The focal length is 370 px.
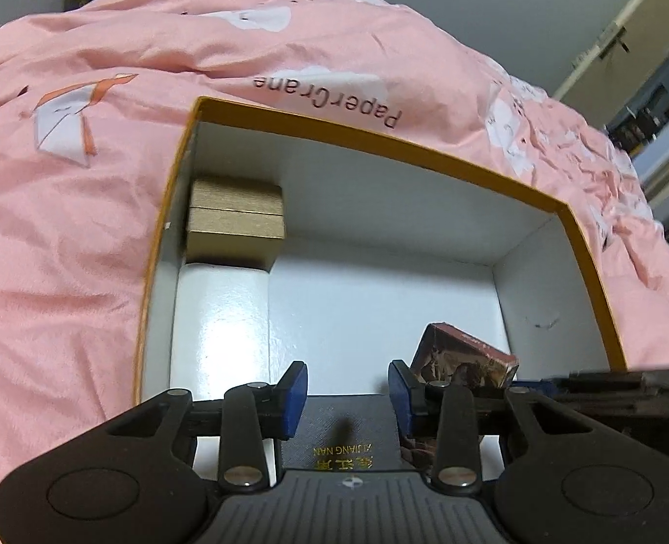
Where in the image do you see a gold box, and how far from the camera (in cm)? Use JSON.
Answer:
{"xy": [235, 222], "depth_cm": 20.6}

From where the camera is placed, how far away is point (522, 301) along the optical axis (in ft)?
1.011

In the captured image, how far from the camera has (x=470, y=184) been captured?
0.244 metres

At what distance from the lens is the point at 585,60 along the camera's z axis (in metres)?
1.356

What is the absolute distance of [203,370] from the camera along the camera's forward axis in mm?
188

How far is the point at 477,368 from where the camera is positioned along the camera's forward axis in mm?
190

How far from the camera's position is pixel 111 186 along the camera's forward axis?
196mm

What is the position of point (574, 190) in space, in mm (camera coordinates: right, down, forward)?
(368, -129, 464)

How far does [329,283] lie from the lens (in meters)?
0.277

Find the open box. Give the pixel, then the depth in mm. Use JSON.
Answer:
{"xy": [380, 144], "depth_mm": 209}

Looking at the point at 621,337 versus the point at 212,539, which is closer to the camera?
the point at 212,539

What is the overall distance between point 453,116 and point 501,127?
18.8cm

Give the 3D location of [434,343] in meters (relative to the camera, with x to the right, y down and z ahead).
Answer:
(0.060, 0.043, 0.211)

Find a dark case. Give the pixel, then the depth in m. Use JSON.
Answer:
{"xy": [345, 437], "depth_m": 0.192}

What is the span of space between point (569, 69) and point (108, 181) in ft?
7.798

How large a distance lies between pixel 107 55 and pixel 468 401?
38.7 centimetres

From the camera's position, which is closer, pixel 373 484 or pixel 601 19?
pixel 373 484

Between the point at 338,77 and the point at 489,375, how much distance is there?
0.340 meters

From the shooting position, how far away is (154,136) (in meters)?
0.238

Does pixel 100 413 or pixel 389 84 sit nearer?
pixel 100 413
